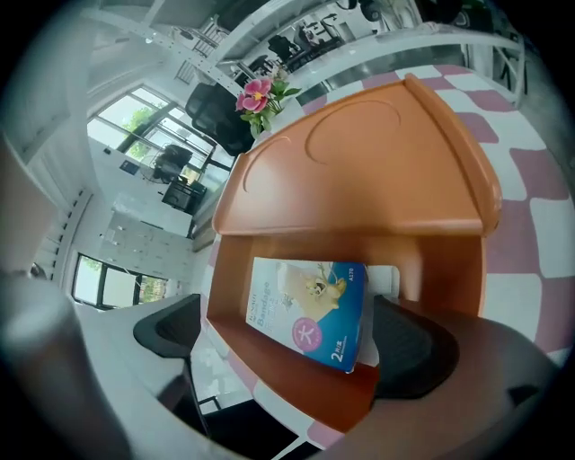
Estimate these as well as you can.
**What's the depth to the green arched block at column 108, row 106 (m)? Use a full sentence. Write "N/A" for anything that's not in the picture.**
N/A

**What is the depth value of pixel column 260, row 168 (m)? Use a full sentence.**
Looking through the camera, pixel column 260, row 168 is about 0.17 m away.

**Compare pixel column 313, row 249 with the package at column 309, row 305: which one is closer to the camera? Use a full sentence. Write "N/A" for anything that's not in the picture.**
The nearer to the camera, of pixel column 313, row 249 and the package at column 309, row 305, is the package at column 309, row 305.

